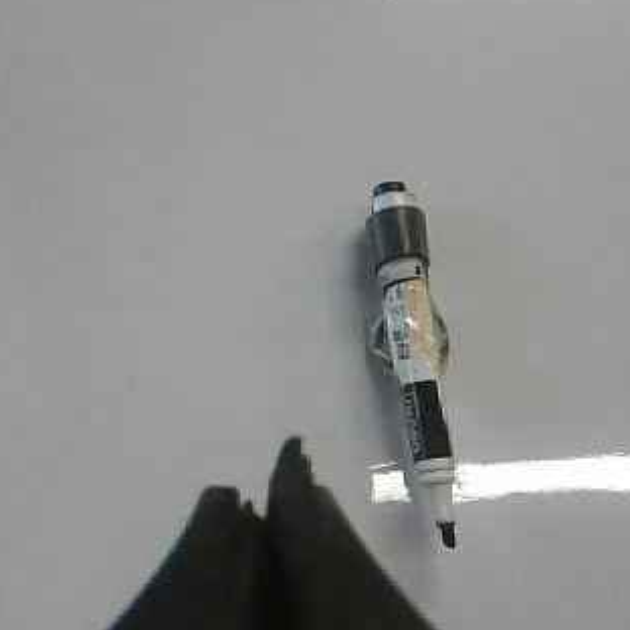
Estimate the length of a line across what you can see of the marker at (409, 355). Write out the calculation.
Real span: about 11.2 cm
Opposite edges: (401, 181), (415, 478)
Span in pixels = sqrt((415 - 401)^2 + (478 - 181)^2) = 297 px
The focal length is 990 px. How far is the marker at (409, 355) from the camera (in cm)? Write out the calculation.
Distance from the camera = focal length * real span / span in pixels = 990 * 11.2 / 297 = 37.3 cm
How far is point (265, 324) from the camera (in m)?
0.388
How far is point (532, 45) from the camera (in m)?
0.410
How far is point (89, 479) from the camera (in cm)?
37.7
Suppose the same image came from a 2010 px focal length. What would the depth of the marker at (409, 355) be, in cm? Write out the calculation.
Distance from the camera = focal length * real span / span in pixels = 2010 * 11.2 / 297 = 75.8 cm
